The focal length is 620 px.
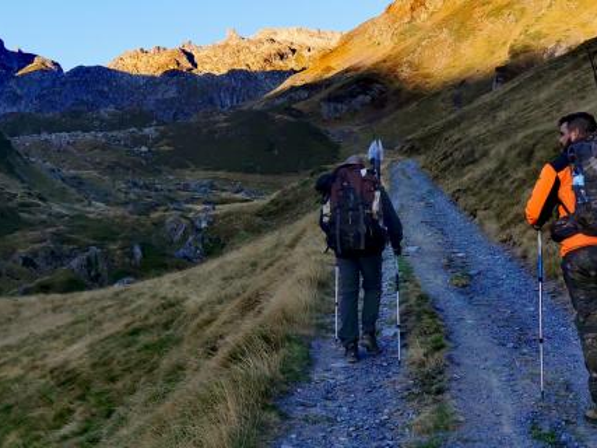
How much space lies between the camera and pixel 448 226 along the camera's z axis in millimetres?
27070

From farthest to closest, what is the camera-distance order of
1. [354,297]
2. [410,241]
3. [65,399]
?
[410,241] > [65,399] > [354,297]

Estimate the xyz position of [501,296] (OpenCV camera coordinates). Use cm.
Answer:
(488, 173, 1492)

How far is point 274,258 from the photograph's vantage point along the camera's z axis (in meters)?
28.4

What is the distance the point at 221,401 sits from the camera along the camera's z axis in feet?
29.4

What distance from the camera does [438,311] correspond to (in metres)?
13.5

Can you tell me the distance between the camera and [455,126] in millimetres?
75072

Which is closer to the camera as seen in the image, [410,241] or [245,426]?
[245,426]

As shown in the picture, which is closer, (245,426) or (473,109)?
(245,426)

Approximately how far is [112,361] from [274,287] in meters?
7.02

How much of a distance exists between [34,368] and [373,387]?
19.4 metres

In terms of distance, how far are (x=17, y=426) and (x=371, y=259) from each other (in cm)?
1396

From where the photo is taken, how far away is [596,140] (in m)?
7.65

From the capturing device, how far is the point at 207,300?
22751 mm

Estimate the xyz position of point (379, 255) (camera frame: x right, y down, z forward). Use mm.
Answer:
(1430, 556, 10897)

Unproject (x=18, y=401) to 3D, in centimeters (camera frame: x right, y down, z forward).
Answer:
(-985, 623, 2148)

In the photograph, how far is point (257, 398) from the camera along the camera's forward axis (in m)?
8.94

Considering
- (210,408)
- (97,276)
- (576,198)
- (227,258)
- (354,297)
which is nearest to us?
(576,198)

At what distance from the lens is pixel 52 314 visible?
130 ft

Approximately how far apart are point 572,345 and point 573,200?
14.4ft

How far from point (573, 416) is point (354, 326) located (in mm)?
3927

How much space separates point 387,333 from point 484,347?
2050mm

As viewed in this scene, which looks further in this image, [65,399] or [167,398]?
[65,399]
